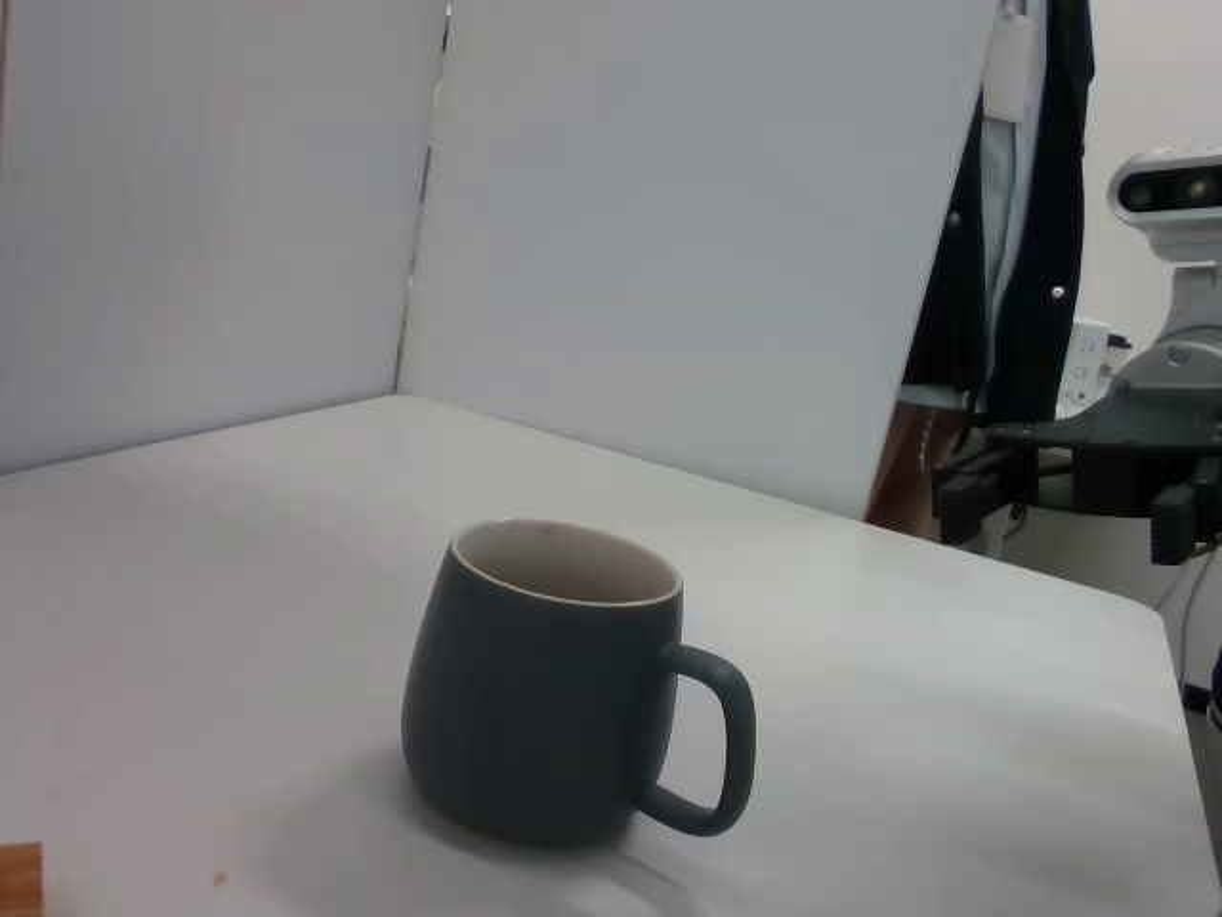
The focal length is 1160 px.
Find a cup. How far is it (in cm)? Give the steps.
Position in the image: (548, 658)
Opposite edges: (411, 664), (753, 713)
Apparent size = sqrt((753 - 411)**2 + (713 - 664)**2) = 345 px
True size ~ 11.5 cm
Depth = focal length * true size / apparent size = 1160 * 11.5 / 345 = 38.7 cm
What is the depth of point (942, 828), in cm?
44.5
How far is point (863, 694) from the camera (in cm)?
55.2
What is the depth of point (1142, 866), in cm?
44.5
